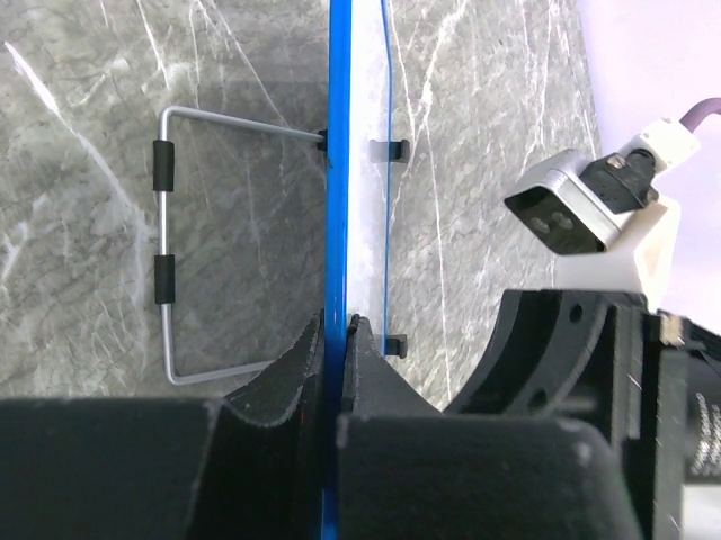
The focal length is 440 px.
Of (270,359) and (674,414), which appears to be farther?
(270,359)

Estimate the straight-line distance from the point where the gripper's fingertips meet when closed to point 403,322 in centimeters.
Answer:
23.2

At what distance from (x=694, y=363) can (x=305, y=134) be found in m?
0.24

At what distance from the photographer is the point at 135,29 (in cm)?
22.5

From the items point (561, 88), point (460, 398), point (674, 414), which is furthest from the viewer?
point (561, 88)

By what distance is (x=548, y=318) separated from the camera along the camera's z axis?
0.631 ft

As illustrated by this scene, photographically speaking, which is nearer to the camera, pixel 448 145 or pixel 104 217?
pixel 104 217

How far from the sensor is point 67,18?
206mm

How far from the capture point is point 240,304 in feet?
0.90

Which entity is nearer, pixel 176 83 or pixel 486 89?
pixel 176 83

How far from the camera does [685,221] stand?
0.69 meters

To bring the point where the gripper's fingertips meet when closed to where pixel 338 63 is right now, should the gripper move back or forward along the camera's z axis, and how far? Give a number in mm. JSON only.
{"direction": "back", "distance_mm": 31}

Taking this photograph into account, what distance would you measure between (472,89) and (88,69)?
0.33 m

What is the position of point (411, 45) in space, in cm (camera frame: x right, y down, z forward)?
(4.4, -19.0, 36.6)

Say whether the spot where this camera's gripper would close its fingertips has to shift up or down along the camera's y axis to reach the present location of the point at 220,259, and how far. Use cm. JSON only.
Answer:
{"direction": "up", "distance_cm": 2.6}

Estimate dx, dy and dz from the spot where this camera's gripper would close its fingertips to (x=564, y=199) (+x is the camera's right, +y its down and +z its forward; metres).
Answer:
(0.087, -0.047, 0.024)

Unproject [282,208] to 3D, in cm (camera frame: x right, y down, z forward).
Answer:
(-5.0, -4.2, 29.0)

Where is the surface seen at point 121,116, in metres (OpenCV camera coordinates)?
(-0.121, -0.080, 0.223)

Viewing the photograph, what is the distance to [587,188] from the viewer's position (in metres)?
0.17

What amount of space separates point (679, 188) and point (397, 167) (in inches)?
21.74

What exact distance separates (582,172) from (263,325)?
0.20 metres

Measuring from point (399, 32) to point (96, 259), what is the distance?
0.28 m

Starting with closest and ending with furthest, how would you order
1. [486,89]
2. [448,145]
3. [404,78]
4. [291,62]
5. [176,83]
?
1. [176,83]
2. [291,62]
3. [404,78]
4. [448,145]
5. [486,89]

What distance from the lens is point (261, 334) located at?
0.28 metres

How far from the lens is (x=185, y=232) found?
0.25 metres

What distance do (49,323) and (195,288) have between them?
2.84 inches

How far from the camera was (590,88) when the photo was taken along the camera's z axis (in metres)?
0.62
